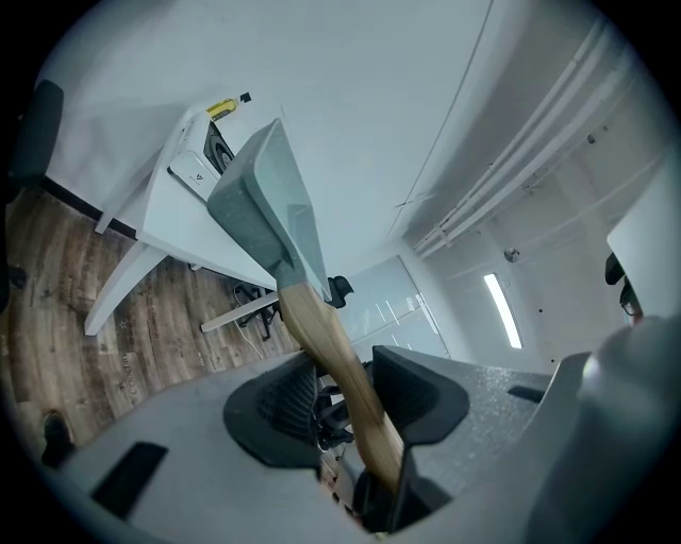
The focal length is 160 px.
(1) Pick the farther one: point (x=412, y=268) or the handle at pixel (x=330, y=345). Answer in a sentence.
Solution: Between point (x=412, y=268) and the handle at pixel (x=330, y=345), the more distant from the lens is point (x=412, y=268).
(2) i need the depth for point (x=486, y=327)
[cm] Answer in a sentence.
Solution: From the lens, point (x=486, y=327) is about 245 cm away.
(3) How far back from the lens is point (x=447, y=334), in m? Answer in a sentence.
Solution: From where the picture was taken, point (x=447, y=334) is about 2.80 m away.
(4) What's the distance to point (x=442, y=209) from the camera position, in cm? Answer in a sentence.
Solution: Point (x=442, y=209) has a depth from the camera of 259 cm.
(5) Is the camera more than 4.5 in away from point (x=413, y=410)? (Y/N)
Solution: N
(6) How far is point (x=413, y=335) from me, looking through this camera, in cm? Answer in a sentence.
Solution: The camera is separated from point (x=413, y=335) by 285 cm.
